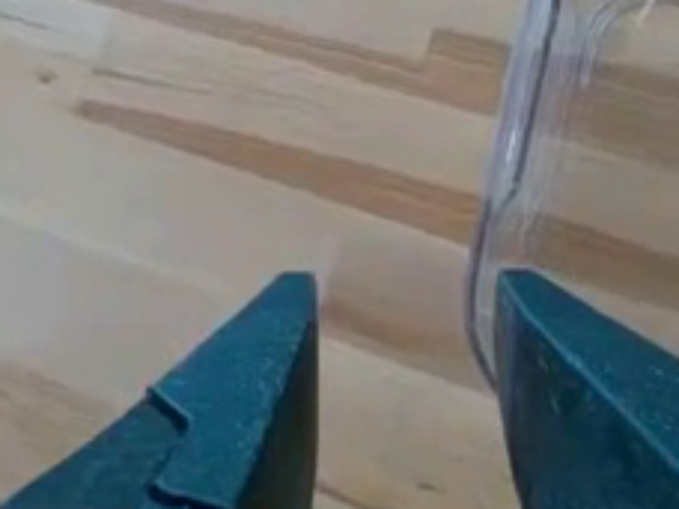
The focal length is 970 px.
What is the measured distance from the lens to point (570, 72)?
32.5cm

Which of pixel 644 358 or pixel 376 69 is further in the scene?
pixel 376 69

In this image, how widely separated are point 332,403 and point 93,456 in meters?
0.257

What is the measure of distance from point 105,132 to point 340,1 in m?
0.099

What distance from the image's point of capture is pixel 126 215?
0.344 metres

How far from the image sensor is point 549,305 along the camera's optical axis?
0.096 metres

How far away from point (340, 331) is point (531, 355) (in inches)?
9.16

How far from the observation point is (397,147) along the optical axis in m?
0.331

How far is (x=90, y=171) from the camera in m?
0.349

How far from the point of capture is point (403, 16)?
0.339 metres

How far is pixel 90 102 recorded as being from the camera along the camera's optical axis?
0.354 metres

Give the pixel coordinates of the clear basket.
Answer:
[528,55]

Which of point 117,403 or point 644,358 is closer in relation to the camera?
point 644,358

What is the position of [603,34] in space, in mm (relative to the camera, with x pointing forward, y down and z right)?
(326, -76, 90)

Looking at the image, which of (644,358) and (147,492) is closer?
(147,492)

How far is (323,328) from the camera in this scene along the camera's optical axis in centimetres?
32.5

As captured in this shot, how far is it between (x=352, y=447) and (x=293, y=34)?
0.477 ft

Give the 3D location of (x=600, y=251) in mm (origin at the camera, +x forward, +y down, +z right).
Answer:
(314, -2, 84)
